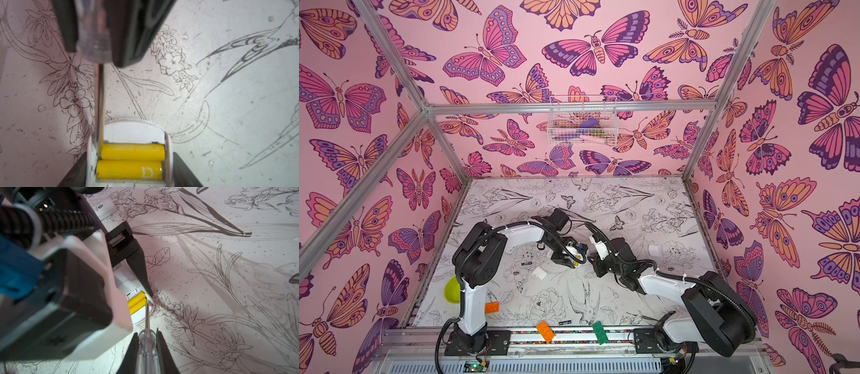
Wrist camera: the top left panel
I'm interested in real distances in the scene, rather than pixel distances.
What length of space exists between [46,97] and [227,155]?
5.80 inches

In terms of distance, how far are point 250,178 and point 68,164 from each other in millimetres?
134

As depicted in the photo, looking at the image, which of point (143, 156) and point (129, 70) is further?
point (129, 70)

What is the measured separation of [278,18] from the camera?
12.9cm

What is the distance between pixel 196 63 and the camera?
11.5 centimetres

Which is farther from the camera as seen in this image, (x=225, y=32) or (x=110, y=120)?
(x=225, y=32)

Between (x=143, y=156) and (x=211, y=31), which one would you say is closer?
(x=143, y=156)

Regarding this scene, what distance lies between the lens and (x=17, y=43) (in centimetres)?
9.5

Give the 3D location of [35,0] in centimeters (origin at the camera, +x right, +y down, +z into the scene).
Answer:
(-10.4, -7.9, 10.0)

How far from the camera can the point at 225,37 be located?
0.397ft

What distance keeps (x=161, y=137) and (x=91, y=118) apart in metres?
0.054

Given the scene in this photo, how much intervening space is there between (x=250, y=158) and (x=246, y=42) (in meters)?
0.087

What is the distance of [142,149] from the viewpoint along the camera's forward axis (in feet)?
0.282

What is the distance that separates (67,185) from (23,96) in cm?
8.1

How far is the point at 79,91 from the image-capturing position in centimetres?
9.9

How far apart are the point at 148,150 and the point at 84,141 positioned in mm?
50

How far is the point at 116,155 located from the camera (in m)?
0.083

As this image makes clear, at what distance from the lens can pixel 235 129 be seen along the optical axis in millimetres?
114

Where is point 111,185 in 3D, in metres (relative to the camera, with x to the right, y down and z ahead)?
(-0.024, 0.053, 0.081)

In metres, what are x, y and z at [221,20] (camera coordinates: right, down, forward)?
(0.061, -0.060, 0.122)

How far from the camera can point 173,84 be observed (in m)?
0.110
